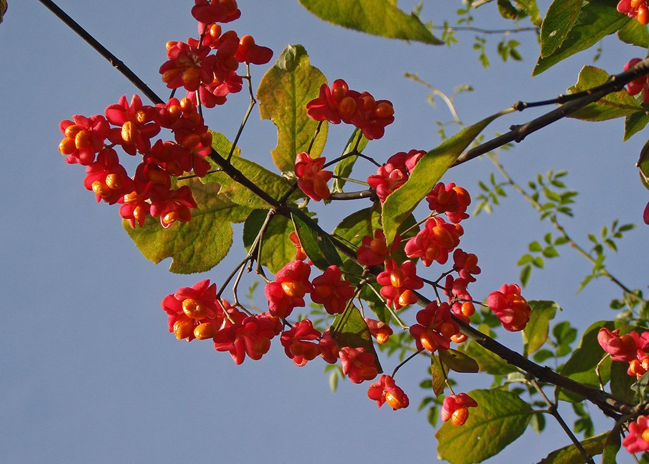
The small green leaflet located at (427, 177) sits 287 mm from the camera.
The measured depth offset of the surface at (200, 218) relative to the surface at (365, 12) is 153 mm.
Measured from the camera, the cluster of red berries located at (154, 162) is 319 mm away.
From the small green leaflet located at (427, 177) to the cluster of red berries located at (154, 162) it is 96 mm.
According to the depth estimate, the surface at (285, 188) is 363 mm from the camera.
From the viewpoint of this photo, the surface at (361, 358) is 337 mm away.
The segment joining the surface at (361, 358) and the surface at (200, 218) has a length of 97 mm.
